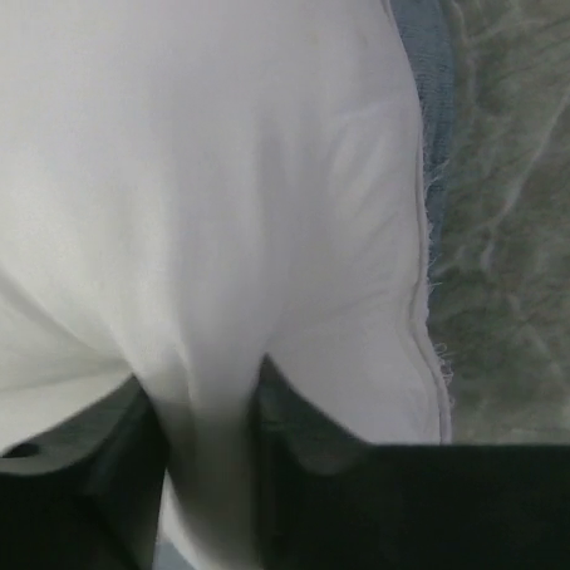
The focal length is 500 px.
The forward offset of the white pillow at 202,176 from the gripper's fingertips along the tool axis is 0.052 m.
